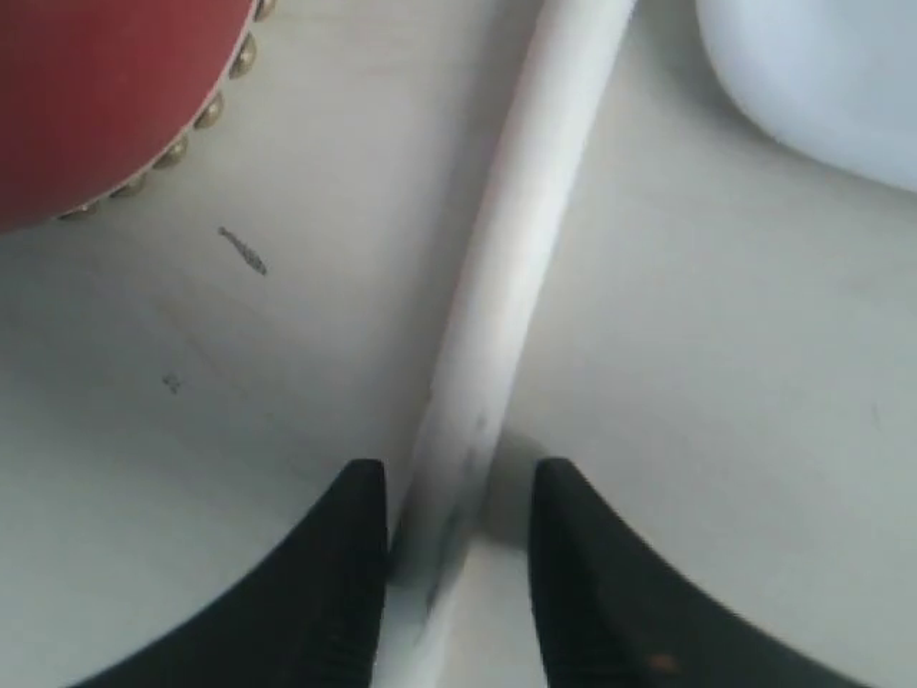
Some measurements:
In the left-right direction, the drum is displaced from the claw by 0.05 m left.
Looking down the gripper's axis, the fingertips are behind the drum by 0.01 m.
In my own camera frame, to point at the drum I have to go up.
